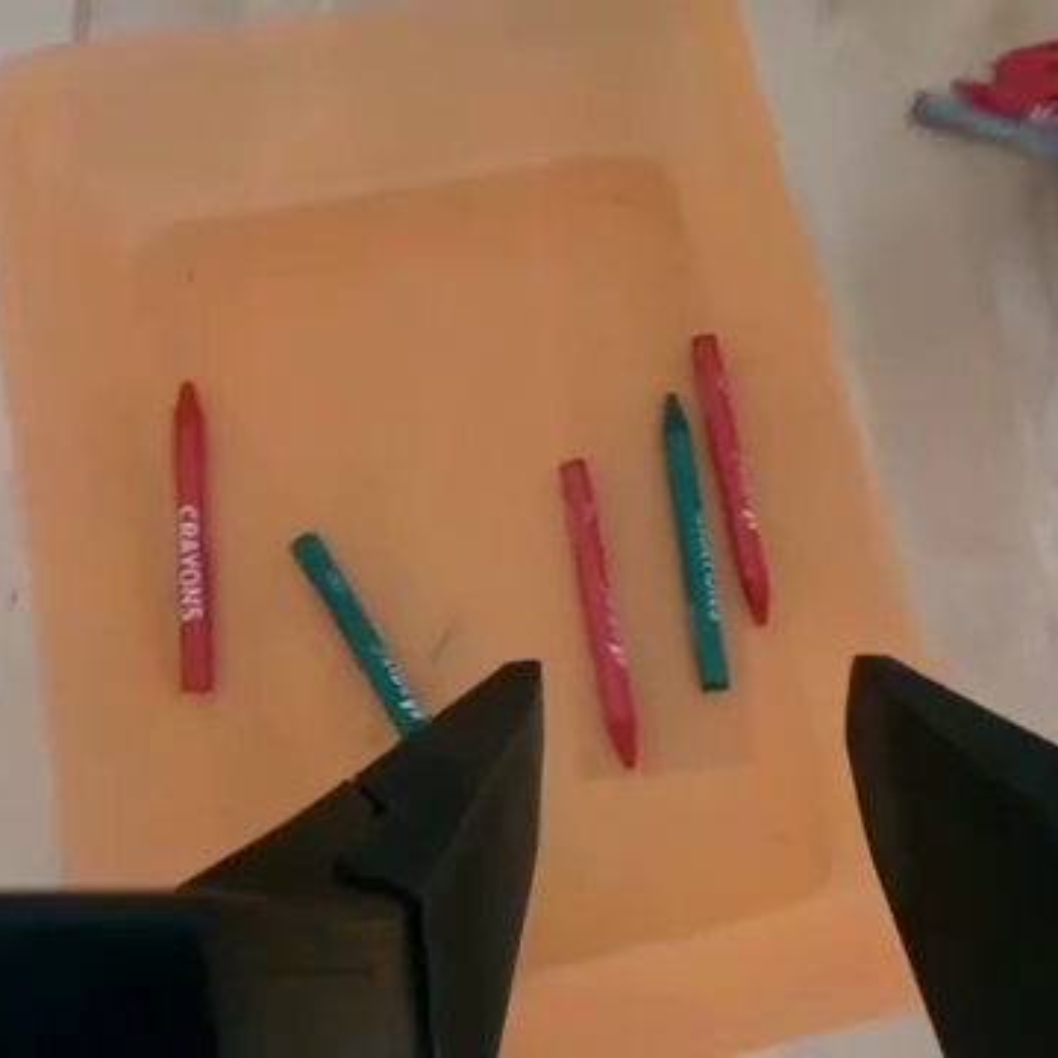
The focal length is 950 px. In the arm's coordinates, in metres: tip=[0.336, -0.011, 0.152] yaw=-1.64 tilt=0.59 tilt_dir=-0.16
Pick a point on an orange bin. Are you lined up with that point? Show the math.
Orange bin: pixel (72, 177)
Spot straight below the gripper: (602, 727)
Gap right in the picture ≈ -0.162 m
Gap up in the picture ≈ 0.161 m
Picture right, in the arm's axes = (cos(yaw), sin(yaw)) = (cos(-1.64), sin(-1.64)) = (-0.069, -0.998)
Picture up, in the arm's axes = (-sin(yaw), cos(yaw)) = (0.998, -0.069)
Move = gap right × picture right + gap up × picture up = -0.162 × (-0.069, -0.998) + 0.161 × (0.998, -0.069) = (0.172, 0.151) m
Goal = tip + move = (0.336, -0.011) + (0.172, 0.151) = (0.508, 0.140) m
Length of the move = √(0.172² + 0.151²) = 0.229 m
Lined up (within 0.02 m)? 0.229 ≥ 0.02, so no
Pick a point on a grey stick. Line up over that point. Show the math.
Grey stick: pixel (1021, 130)
Spot straight below the gripper: (602, 727)
Gap right in the picture ≈ 0.140 m
Gap up in the picture ≈ 0.196 m
Picture right, in the arm's axes = (cos(yaw), sin(yaw)) = (cos(-1.64), sin(-1.64)) = (-0.069, -0.998)
Picture up, in the arm's axes = (-sin(yaw), cos(yaw)) = (0.998, -0.069)
Move = gap right × picture right + gap up × picture up = 0.140 × (-0.069, -0.998) + 0.196 × (0.998, -0.069) = (0.186, -0.153) m
Goal = tip + move = (0.336, -0.011) + (0.186, -0.153) = (0.522, -0.164) m
Length of the move = √(0.186² + (-0.153)²) = 0.241 m
Lined up before the move (within 0.02 m)? 0.241 ≥ 0.02, so no
